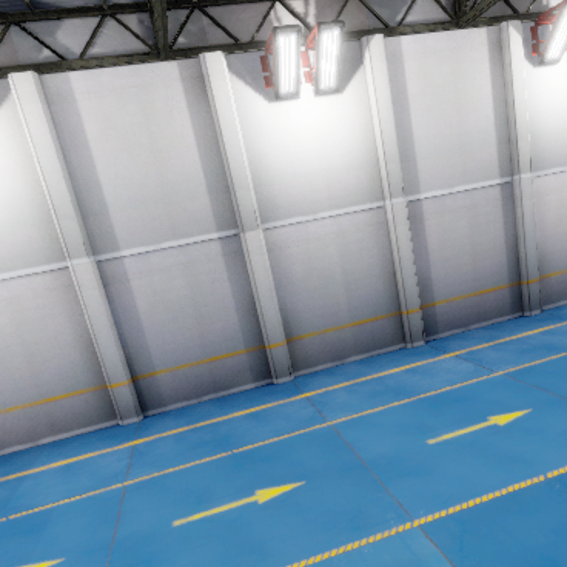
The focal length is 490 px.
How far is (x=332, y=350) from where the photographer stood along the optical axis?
44.4 ft

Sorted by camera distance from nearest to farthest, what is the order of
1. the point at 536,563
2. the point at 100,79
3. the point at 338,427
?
the point at 536,563, the point at 338,427, the point at 100,79

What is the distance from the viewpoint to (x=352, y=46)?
1315 centimetres

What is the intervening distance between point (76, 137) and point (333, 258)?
656 cm

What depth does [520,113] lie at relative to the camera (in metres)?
13.9

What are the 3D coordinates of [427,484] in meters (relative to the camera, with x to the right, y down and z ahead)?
(2.10, 2.93, 6.66)

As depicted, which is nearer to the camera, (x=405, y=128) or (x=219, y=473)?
(x=219, y=473)

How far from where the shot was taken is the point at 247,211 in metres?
12.6

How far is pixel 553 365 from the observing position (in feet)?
33.2

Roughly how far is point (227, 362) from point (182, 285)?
2.27 metres

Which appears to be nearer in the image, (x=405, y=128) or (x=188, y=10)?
(x=188, y=10)

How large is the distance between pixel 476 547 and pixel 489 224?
35.8 feet

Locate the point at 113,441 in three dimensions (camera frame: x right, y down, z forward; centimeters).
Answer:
(-389, 369, 1132)

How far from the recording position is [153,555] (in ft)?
21.2

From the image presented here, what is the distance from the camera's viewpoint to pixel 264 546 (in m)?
6.10

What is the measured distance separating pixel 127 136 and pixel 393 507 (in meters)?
10.0

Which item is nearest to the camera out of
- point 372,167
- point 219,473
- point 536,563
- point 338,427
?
point 536,563

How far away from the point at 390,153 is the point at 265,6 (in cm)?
442

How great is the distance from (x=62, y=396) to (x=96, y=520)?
509 centimetres

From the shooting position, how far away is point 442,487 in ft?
21.3

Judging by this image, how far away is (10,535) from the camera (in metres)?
7.94

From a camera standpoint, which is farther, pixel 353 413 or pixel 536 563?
pixel 353 413

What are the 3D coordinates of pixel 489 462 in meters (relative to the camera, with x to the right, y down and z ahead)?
(3.10, 2.70, 6.87)
